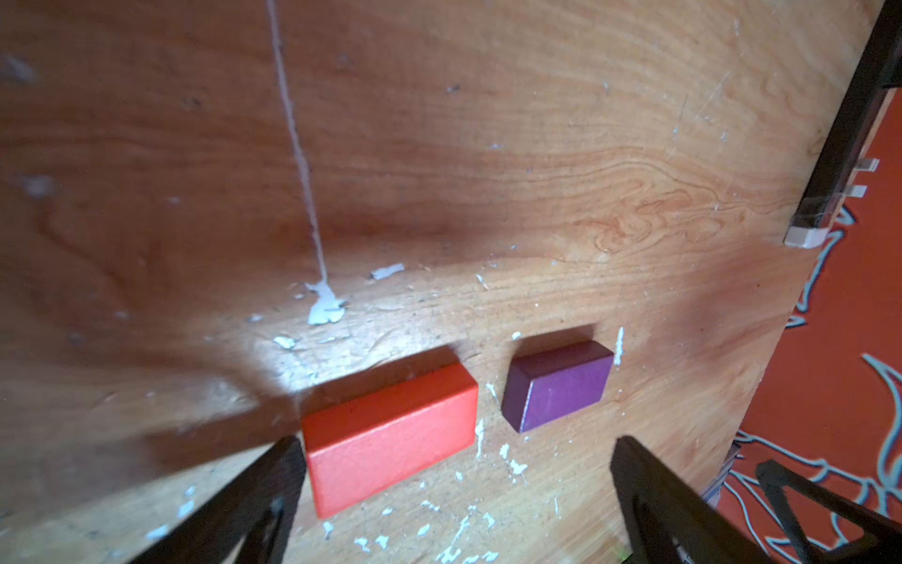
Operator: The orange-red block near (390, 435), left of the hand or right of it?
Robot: left
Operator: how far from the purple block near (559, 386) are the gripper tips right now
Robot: about 0.070 metres
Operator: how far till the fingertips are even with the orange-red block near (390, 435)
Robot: about 0.007 metres
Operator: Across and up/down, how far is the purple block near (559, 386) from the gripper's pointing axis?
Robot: right 0.048 metres, down 0.021 metres
